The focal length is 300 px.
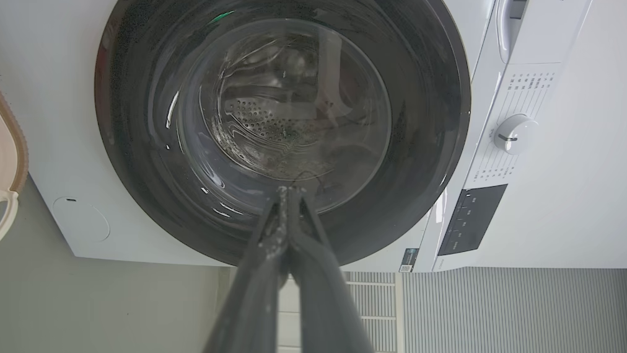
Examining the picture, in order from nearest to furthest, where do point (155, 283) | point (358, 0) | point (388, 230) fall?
point (358, 0) < point (388, 230) < point (155, 283)

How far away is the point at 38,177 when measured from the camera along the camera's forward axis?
508 mm

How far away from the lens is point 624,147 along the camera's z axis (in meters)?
0.51

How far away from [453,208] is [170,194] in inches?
18.42

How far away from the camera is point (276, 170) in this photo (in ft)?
1.74

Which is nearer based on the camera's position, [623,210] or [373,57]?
[373,57]

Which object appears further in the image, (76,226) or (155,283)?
(155,283)

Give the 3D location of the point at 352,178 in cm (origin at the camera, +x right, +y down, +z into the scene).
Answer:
(6.2, 0.4, 48.7)

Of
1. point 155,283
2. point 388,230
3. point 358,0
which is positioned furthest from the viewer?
point 155,283

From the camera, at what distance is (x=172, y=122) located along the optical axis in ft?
1.40

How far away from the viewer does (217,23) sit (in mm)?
363

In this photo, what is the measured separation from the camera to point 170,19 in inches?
13.58

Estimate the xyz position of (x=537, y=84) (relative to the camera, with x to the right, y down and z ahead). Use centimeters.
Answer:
(31.2, -12.9, 43.0)

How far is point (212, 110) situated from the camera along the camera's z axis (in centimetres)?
47.1

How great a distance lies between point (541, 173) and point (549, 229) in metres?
0.16

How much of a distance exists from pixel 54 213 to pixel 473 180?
772 mm

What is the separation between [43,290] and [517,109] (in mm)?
910

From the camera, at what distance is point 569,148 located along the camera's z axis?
1.670 feet

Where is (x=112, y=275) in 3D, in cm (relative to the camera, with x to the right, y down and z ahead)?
(-54.8, 26.9, 78.5)

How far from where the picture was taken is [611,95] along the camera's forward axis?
462 millimetres

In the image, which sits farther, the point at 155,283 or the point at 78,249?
the point at 155,283

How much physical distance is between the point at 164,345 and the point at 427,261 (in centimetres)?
100.4

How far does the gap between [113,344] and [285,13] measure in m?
0.94
